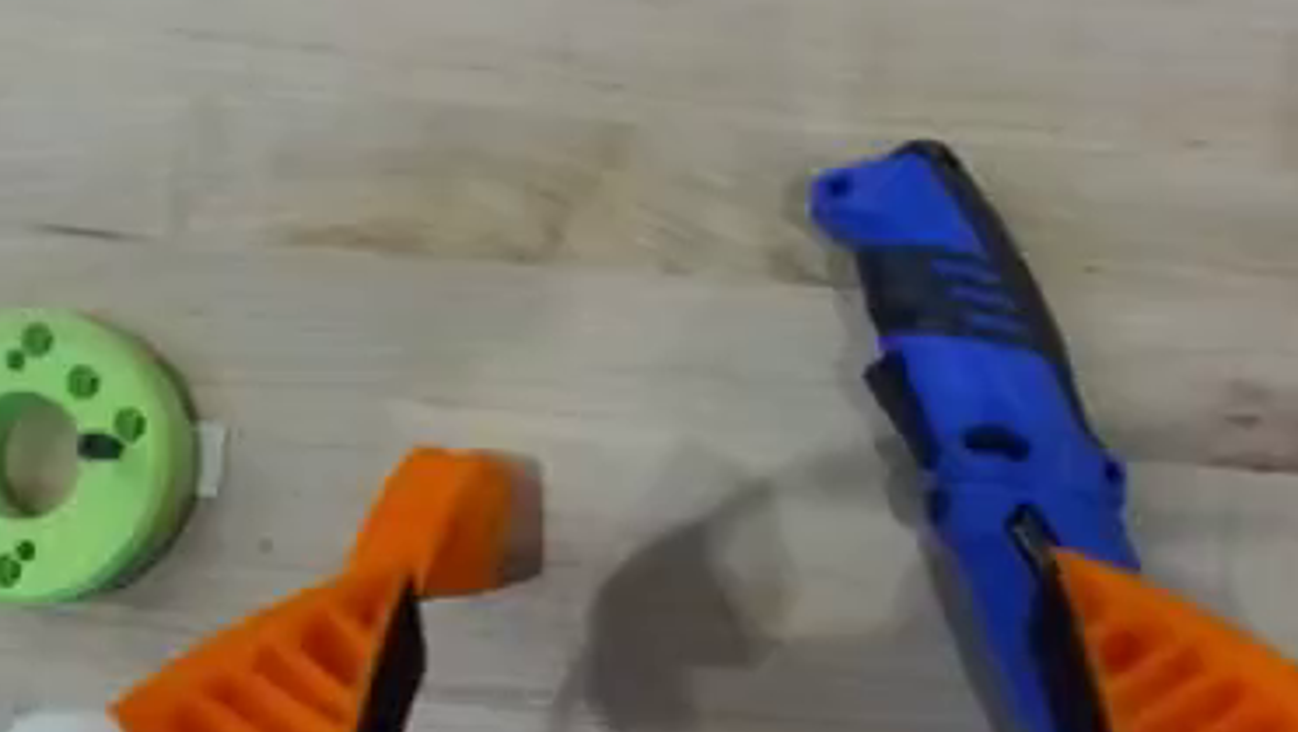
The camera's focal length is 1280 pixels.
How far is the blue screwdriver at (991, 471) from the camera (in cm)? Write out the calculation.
Real size: about 5.0 cm
Endpoints: (924, 495), (1096, 434)
Apparent size = sqrt((1096 - 924)^2 + (495 - 434)^2) = 182 px
Depth = focal length * real size / apparent size = 1280 * 5.0 / 182 = 35.2 cm
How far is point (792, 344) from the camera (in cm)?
39.1
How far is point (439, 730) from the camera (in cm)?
39.3
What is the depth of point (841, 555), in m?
0.39
